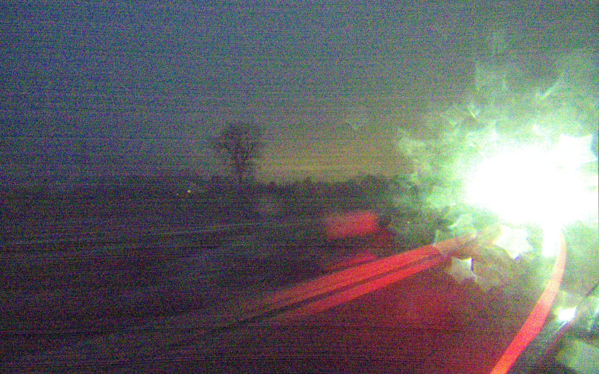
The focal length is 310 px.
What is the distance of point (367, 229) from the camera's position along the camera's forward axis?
31.5ft

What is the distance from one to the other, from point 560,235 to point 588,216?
26.9ft

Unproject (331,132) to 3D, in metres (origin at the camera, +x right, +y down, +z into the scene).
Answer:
(0.31, -0.42, 2.64)

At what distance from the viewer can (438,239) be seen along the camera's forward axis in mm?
8790

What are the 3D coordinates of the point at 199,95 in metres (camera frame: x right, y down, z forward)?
(-0.49, -0.43, 1.56)

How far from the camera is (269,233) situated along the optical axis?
29.1 feet

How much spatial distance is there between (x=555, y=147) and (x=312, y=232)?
7630cm

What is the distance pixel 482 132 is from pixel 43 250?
81.4 meters

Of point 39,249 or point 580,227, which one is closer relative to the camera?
point 39,249

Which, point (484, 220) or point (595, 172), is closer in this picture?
point (484, 220)

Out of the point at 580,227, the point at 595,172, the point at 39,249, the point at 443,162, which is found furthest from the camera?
the point at 443,162

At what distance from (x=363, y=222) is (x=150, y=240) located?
6667 mm

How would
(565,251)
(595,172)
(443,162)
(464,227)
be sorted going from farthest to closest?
1. (443,162)
2. (595,172)
3. (464,227)
4. (565,251)

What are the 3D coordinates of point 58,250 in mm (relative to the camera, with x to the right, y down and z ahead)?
(-5082, 1374, 6632)

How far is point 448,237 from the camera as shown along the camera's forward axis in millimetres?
9034

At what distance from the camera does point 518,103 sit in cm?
212

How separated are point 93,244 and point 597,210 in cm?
2500

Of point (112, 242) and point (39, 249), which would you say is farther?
point (112, 242)

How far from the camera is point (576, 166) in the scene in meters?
48.4

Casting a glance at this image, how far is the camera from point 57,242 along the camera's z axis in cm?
783

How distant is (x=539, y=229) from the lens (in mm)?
10355

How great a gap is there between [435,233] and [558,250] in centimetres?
278

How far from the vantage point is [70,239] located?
26.9 feet
